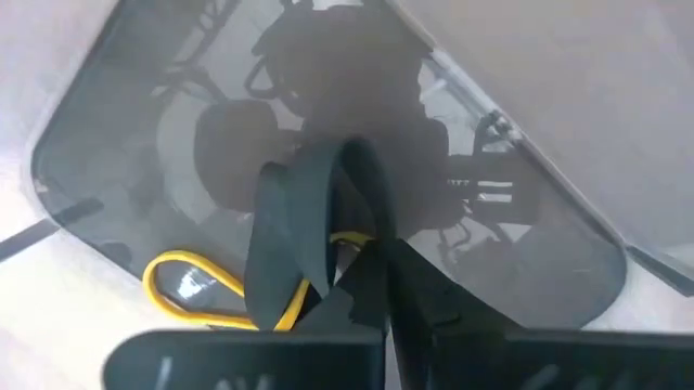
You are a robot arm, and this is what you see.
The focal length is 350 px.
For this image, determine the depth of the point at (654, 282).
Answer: 11.7 centimetres.
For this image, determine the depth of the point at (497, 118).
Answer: 9.9 centimetres.
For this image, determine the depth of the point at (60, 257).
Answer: 12.5 centimetres.
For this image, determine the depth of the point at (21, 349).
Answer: 14.3 centimetres.
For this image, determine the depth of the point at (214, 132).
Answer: 10.2 centimetres.
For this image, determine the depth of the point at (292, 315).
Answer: 11.1 centimetres.
